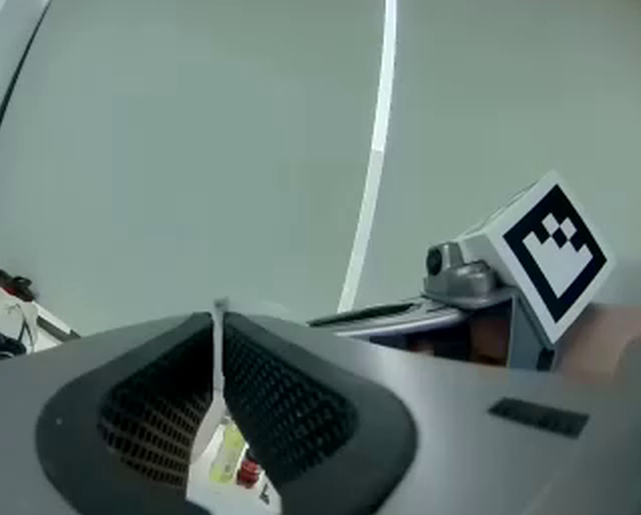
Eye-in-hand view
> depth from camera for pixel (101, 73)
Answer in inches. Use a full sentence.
Measured from the camera, pixel (101, 73) is 32.4 inches away.
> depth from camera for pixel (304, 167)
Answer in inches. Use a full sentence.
Measured from the camera, pixel (304, 167) is 34.4 inches away.
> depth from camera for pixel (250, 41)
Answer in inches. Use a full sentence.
Measured from the camera, pixel (250, 41) is 32.9 inches away.
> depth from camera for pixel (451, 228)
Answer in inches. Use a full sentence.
Measured from the camera, pixel (451, 228) is 35.8 inches away.
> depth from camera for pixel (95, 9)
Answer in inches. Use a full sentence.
Measured from the camera, pixel (95, 9) is 31.1 inches away.
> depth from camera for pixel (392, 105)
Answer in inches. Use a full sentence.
Measured from the camera, pixel (392, 105) is 34.5 inches away.
